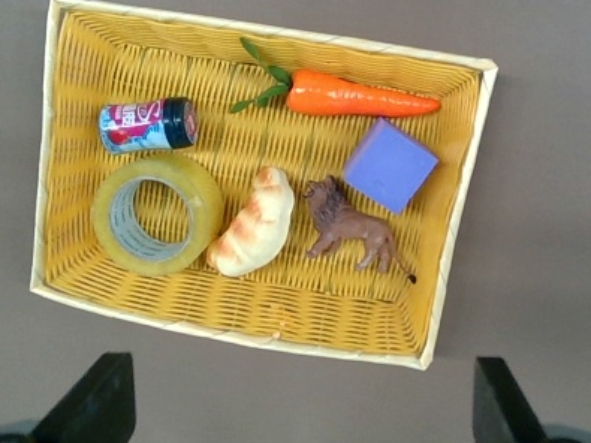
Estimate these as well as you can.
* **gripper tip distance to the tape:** 436 mm
